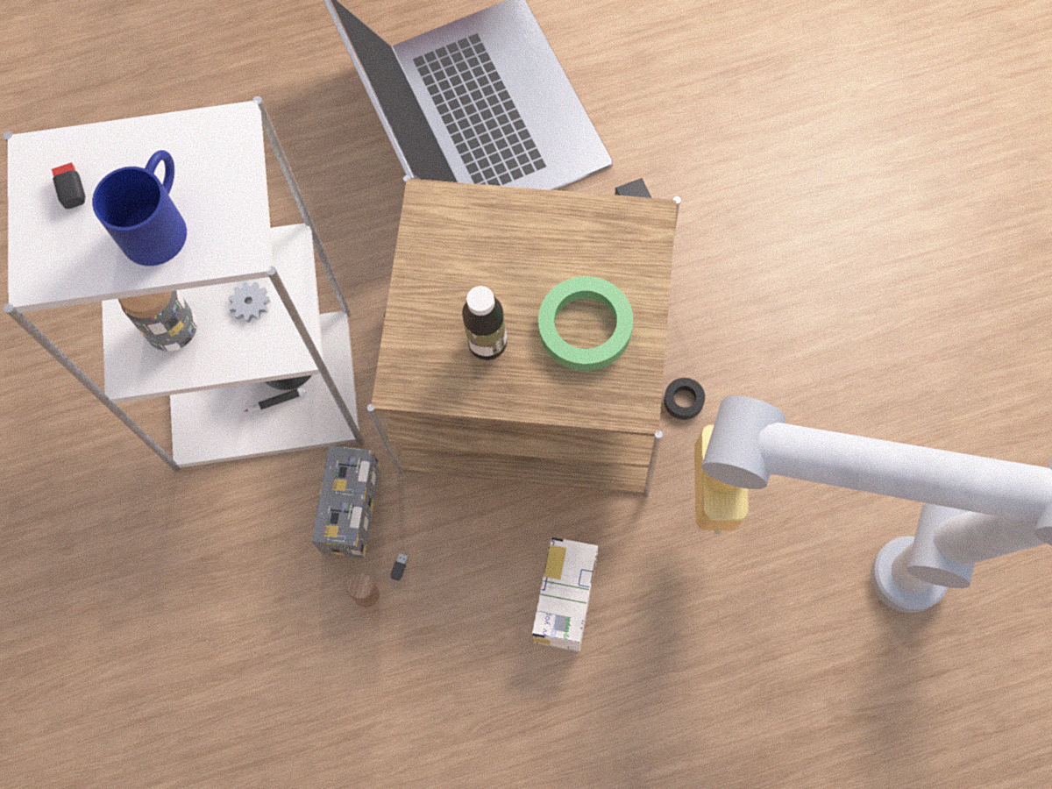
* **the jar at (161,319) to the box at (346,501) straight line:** 0.38m
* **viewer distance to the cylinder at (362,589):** 1.68m
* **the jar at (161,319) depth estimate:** 1.46m
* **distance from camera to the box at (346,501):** 1.70m
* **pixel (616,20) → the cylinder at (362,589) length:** 0.99m
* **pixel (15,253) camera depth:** 1.29m
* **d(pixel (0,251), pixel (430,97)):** 0.69m
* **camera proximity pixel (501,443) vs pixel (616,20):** Pixel (501,443)
